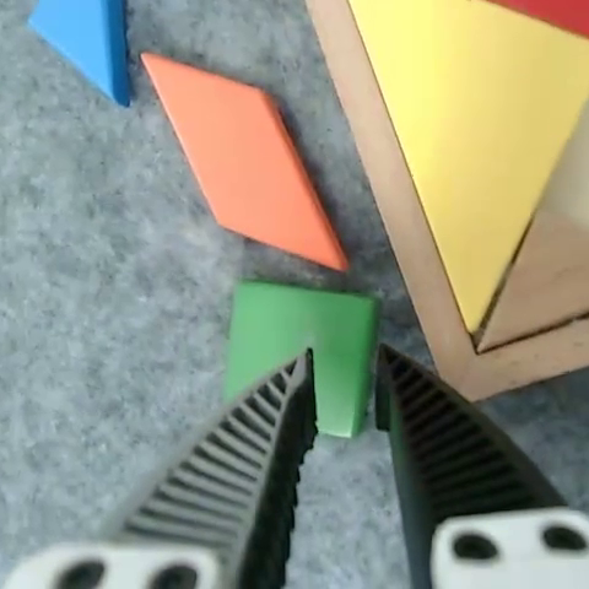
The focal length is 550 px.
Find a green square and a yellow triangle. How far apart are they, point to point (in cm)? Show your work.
Green square: at (279, 319), depth ≈ 13.6 cm
Yellow triangle: at (486, 86), depth ≈ 12.6 cm
Gap across the image ≈ 7.2 cm
Depth gap = 13.6 - 12.6 = 1.0 cm
Straight-line distance = √(gap across the image² + depth gap²) = √(7.2² + 1.0²) = 7.3 cm
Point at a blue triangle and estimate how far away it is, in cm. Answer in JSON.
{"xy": [85, 30], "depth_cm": 14.3}
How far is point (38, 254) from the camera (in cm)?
15.9
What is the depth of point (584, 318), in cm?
12.6
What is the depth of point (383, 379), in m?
0.118
